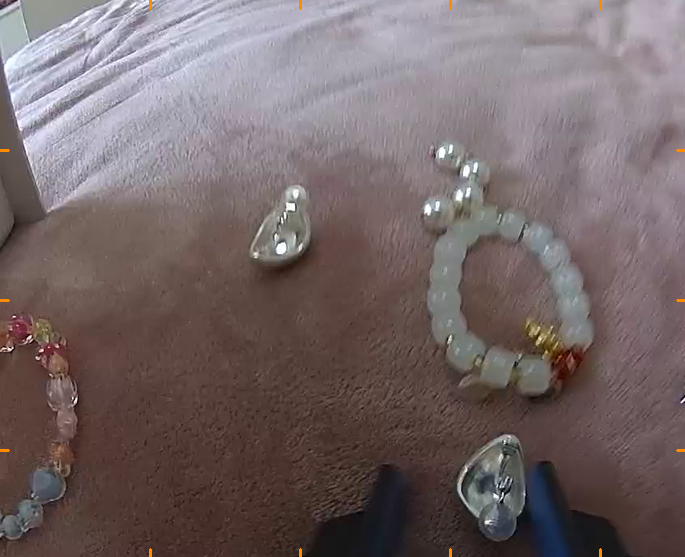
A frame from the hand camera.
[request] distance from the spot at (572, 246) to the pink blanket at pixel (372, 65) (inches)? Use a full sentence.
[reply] The pink blanket at pixel (372, 65) lies at a distance from the spot at (572, 246) of about 6.4 inches.
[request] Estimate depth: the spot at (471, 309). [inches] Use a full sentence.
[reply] Measured from the camera, the spot at (471, 309) is 5.8 inches away.
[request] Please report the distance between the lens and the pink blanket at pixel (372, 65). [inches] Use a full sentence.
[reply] The photo places the pink blanket at pixel (372, 65) at a depth of 10.3 inches.
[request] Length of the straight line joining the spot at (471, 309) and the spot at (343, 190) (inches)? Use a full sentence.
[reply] distance from the spot at (471, 309) to the spot at (343, 190) is roughly 2.8 inches
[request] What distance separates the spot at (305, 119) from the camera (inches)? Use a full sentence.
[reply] Judging by eye, the spot at (305, 119) is 9.0 inches from the camera.
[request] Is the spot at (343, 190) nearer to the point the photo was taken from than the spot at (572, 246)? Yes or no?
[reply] No.
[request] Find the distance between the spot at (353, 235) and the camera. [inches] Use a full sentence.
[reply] Along the camera's viewing axis, the spot at (353, 235) is 6.7 inches out.
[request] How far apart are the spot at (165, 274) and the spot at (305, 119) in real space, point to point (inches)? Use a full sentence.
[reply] In the real scene, the spot at (165, 274) and the spot at (305, 119) are separated by 4.0 inches, point to point.
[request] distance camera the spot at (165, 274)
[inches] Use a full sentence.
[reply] The camera is separated from the spot at (165, 274) by 6.6 inches.
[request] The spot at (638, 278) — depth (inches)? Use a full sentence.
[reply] The spot at (638, 278) has a depth from the camera of 5.8 inches.
